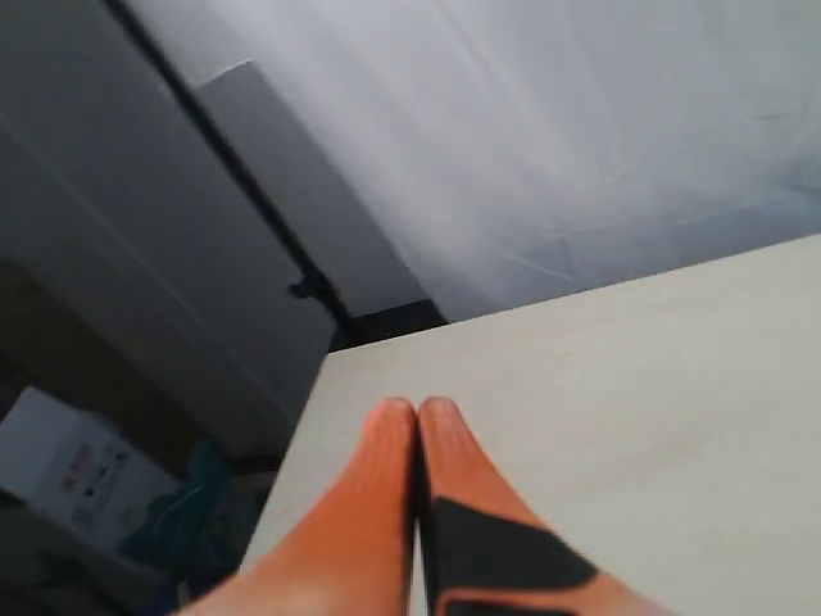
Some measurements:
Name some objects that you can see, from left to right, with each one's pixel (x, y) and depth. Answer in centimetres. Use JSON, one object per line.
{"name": "white box", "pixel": [81, 488], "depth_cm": 121.2}
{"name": "gray cabinet", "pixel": [110, 196], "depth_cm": 101.5}
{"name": "black metal pole", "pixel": [314, 284], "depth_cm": 79.9}
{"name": "white plastic curtain", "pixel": [516, 153], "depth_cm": 64.8}

